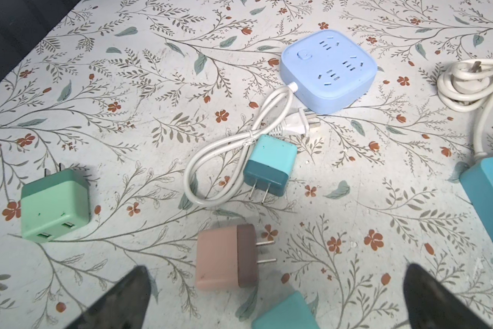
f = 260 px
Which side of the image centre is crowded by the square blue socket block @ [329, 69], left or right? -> right
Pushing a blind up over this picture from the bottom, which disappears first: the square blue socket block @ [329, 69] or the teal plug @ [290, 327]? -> the teal plug
